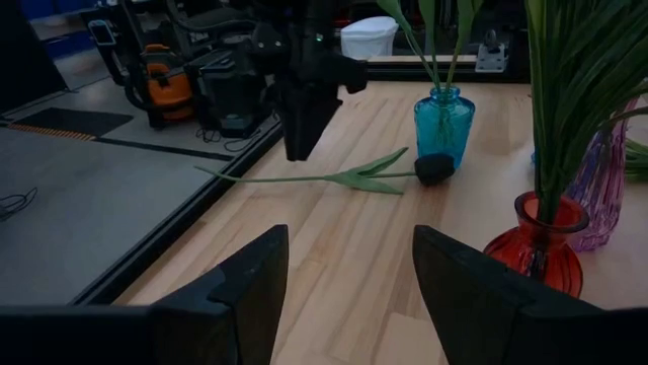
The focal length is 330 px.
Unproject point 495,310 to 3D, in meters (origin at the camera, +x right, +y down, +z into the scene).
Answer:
(0.034, 0.025, 0.064)

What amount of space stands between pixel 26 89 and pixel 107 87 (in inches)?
28.52

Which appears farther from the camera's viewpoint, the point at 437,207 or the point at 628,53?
the point at 437,207

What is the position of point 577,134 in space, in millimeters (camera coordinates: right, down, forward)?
(121, -25, 156)

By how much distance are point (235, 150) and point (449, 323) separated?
228.3cm

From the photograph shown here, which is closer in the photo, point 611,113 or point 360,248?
point 611,113

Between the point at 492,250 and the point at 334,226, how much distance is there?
0.18 metres

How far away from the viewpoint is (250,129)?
97.12 inches

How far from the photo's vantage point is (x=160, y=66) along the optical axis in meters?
2.56

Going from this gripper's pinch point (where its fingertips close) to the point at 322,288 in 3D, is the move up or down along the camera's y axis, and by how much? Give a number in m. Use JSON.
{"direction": "down", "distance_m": 0.075}

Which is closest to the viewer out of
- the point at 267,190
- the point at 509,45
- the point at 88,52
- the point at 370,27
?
the point at 267,190

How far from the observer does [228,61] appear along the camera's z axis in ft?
7.47

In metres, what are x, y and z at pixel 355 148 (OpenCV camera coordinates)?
(0.045, -0.055, 0.495)

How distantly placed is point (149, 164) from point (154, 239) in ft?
7.02

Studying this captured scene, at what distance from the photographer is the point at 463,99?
0.39 metres

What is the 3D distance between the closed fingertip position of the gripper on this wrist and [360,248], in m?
0.23

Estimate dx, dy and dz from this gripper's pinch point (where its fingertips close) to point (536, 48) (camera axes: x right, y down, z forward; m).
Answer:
(0.089, -0.084, 0.044)

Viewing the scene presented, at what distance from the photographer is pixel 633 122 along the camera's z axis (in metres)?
0.46

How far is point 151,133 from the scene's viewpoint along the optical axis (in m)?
2.65

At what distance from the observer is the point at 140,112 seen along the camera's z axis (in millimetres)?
3085

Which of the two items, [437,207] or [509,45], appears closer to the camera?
[437,207]

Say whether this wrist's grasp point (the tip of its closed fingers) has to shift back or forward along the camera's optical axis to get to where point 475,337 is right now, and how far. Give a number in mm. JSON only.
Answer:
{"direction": "back", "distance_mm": 38}

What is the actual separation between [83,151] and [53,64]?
176.1 cm

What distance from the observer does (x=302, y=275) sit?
315 millimetres

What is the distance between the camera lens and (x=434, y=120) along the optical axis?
15.25 inches

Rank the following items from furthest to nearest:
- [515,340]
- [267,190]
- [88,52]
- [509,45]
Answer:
[88,52]
[509,45]
[267,190]
[515,340]

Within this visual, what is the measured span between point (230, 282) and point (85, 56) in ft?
15.83
